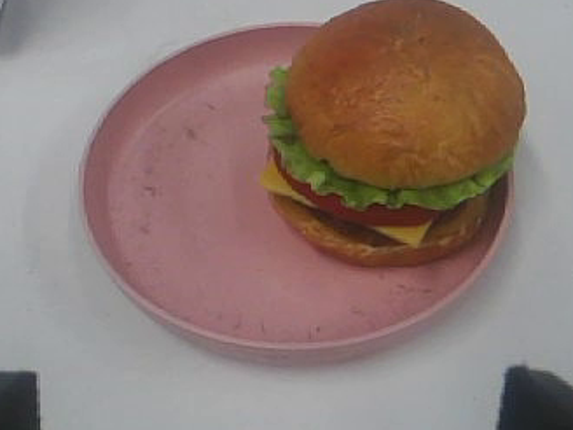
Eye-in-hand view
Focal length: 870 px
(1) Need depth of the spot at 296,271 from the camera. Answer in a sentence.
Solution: The depth is 16.1 inches.
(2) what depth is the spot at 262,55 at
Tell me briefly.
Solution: Roughly 19.0 inches from the viewpoint.
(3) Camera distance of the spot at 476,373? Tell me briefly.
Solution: About 14.9 inches.
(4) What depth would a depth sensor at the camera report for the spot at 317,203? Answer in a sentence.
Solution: It's about 14.7 inches away.
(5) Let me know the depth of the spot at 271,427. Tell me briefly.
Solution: Depth: 14.4 inches.
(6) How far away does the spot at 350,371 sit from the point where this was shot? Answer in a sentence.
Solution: It's 15.0 inches away.
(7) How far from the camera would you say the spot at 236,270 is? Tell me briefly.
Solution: 16.2 inches, roughly.
